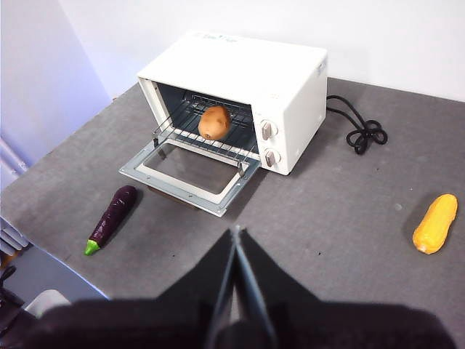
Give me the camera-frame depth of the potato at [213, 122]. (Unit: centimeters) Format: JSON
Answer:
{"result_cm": 67.6}
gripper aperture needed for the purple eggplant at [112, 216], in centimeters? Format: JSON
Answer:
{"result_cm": 4.2}
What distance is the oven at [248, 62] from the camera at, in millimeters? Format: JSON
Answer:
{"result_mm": 678}
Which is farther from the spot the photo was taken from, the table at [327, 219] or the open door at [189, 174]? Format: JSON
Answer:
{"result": "open door"}
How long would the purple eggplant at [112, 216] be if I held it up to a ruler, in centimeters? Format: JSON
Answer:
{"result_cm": 16.1}
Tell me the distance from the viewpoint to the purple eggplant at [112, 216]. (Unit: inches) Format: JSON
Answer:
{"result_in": 27.1}
